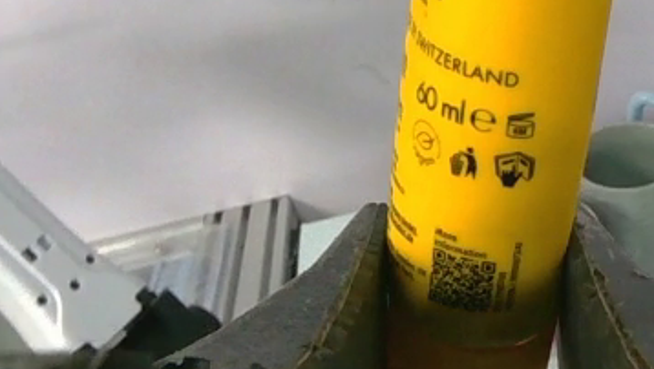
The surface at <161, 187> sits 83.5 cm from the camera.
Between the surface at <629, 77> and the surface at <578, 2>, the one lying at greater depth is the surface at <629, 77>.
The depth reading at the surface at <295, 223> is 82.1 cm.
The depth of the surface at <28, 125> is 79.8 cm.
